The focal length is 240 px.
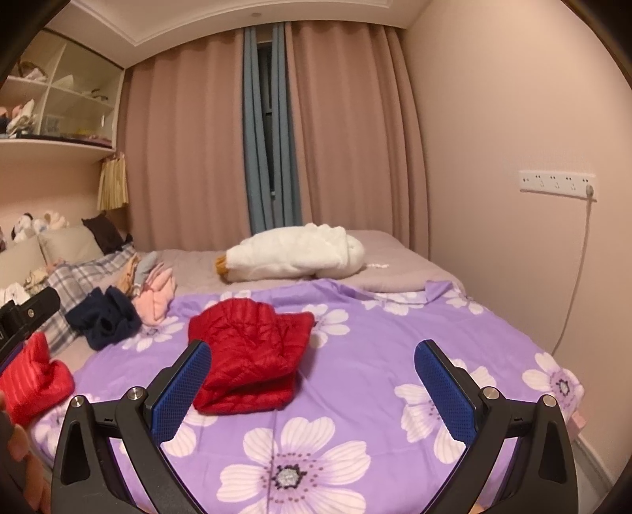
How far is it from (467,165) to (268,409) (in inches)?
52.96

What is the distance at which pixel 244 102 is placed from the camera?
1.30 m

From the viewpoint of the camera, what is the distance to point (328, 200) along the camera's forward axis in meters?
1.56

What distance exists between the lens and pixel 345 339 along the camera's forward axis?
56.0 cm

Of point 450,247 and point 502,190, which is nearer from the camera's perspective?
point 502,190

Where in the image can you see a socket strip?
(557, 182)

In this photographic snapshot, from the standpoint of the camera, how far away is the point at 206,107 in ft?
4.09

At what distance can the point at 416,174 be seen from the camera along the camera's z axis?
1524mm

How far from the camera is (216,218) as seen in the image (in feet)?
4.88

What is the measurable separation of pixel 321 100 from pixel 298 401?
168.2 centimetres

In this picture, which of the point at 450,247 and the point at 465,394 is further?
the point at 450,247

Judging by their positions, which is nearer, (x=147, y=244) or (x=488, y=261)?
(x=488, y=261)

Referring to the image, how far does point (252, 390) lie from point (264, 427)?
6.9cm

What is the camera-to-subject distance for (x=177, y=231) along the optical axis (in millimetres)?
1462

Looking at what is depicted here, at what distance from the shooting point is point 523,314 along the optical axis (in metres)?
0.74

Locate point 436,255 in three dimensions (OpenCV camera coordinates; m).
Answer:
(0.759, -0.104, 1.420)

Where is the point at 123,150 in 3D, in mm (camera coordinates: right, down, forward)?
(-1367, -860, 1175)

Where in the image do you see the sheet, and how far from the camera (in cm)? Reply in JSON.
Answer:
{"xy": [356, 395], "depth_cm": 41.2}

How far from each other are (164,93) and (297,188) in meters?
1.26
